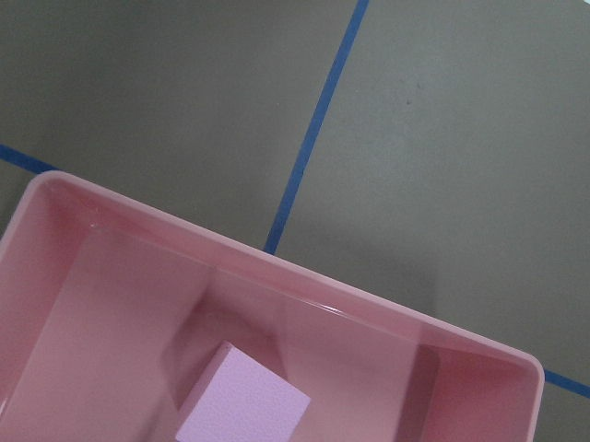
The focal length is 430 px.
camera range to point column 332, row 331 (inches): 14
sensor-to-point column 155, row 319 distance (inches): 13
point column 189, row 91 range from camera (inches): 14
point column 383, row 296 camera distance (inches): 14
